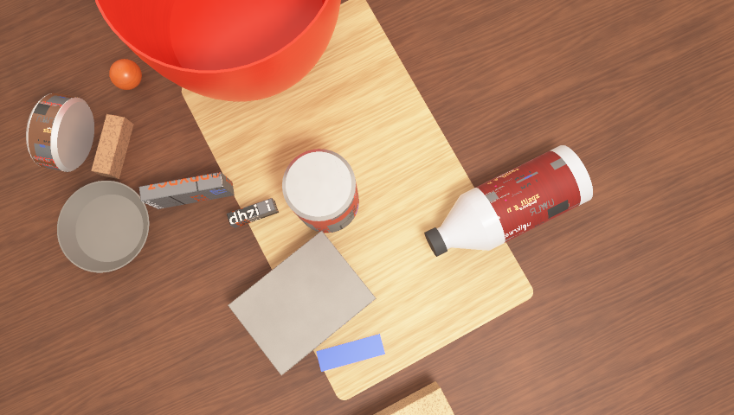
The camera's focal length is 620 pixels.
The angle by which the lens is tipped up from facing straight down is 9 deg.
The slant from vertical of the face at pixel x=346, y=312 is 90 deg.
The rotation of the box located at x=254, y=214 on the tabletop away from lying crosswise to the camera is 20 deg.
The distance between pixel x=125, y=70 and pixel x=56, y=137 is 4.5 inches.
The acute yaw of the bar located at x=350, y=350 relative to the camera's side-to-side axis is 15 deg.
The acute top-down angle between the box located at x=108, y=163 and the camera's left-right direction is 79 deg.
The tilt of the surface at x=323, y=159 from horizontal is 0 deg.
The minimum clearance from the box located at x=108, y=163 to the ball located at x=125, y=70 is 1.4 inches.
